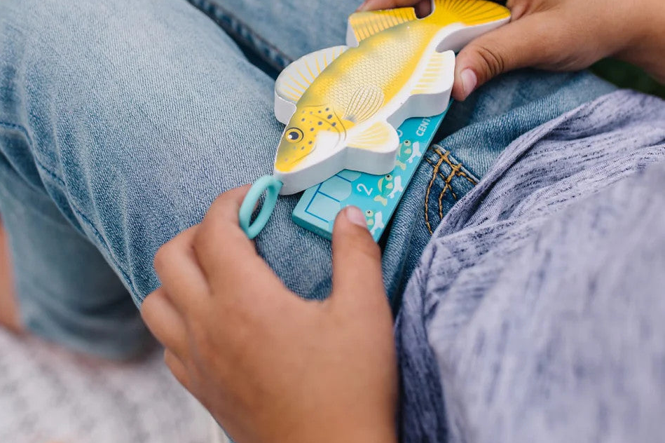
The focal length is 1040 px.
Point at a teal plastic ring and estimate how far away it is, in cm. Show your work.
Position in the image: (265, 207)
Endpoints: (247, 236), (272, 175)
Apparent size = √((272 − 247)² + (236 − 175)²) = 66 px
Actual size ≈ 2.8 cm
Distance = focal length × actual size / apparent size = 1040 × 2.8 / 66 = 44.1 cm
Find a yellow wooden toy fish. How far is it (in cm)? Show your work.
Position in the image: (371, 87)
Endpoints: (274, 169), (485, 0)
Apparent size = √((485 − 274)² + (169 − 0)²) = 270 px
Actual size ≈ 12.7 cm
Distance = focal length × actual size / apparent size = 1040 × 12.7 / 270 = 48.9 cm
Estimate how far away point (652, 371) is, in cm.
35.6
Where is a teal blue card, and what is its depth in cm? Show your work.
Position in the image: (368, 185)
Endpoints: (307, 228), (447, 111)
Apparent size = √((447 − 307)² + (228 − 111)²) = 182 px
Actual size ≈ 8.3 cm
Distance = focal length × actual size / apparent size = 1040 × 8.3 / 182 = 47.4 cm
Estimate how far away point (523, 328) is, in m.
0.377
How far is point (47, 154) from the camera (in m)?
0.503
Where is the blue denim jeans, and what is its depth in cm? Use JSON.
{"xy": [197, 97], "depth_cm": 48.7}
